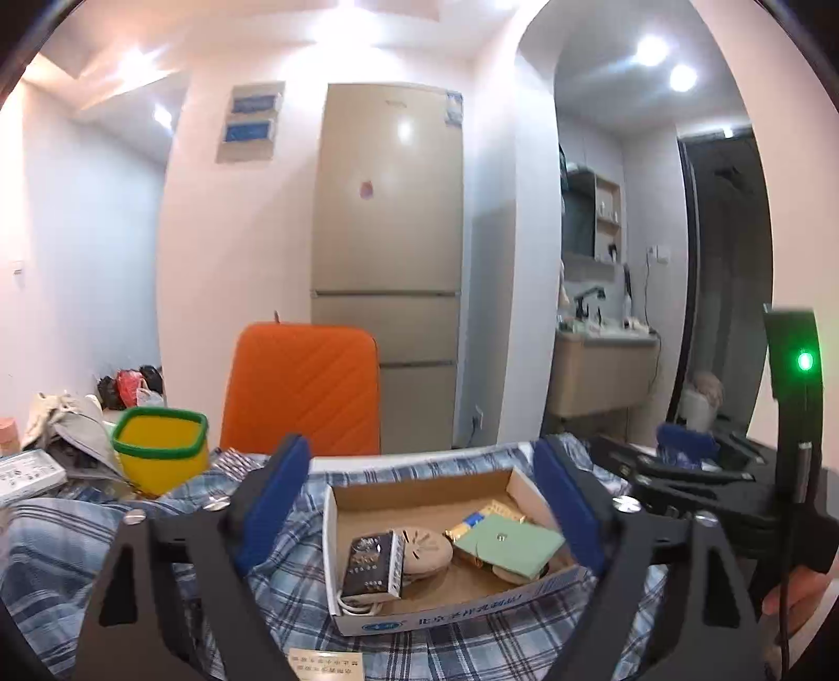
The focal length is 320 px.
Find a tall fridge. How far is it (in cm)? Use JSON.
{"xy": [388, 195], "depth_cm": 99.4}
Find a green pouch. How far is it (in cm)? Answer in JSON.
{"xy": [517, 547], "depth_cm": 26.0}
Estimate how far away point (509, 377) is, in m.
1.332
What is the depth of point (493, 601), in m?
0.201
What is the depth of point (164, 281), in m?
1.267
